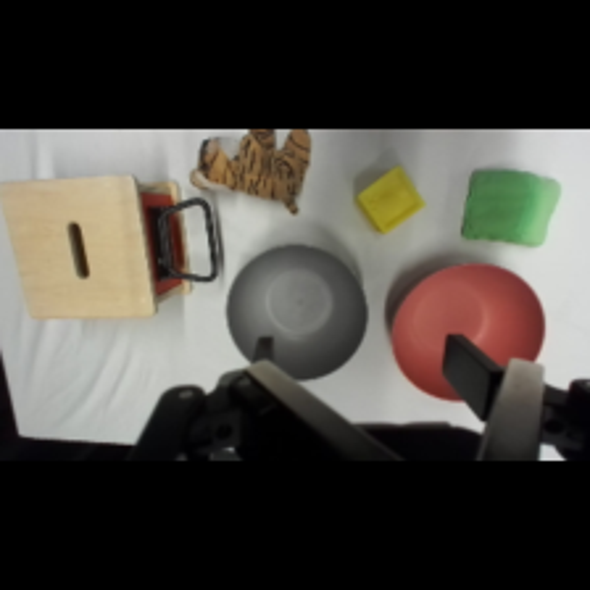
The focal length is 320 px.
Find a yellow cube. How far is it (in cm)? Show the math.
Position in the image: (391, 198)
Edge pixels: (378, 183), (404, 219)
Apparent size = sqrt((404 - 378)^2 + (219 - 183)^2) = 44 px
True size ≈ 5.1 cm
Depth = focal length * true size / apparent size = 320 * 5.1 / 44 = 37.1 cm
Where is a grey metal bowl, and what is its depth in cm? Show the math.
Position in the image: (312, 309)
Edge pixels: (233, 285), (363, 335)
Apparent size = sqrt((363 - 233)^2 + (335 - 285)^2) = 139 px
True size ≈ 17.4 cm
Depth = focal length * true size / apparent size = 320 * 17.4 / 139 = 40.1 cm
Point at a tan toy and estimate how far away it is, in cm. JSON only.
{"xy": [254, 167], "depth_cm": 34.3}
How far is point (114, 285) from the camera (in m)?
0.35
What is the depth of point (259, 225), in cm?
42.5
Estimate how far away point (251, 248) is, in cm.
43.3
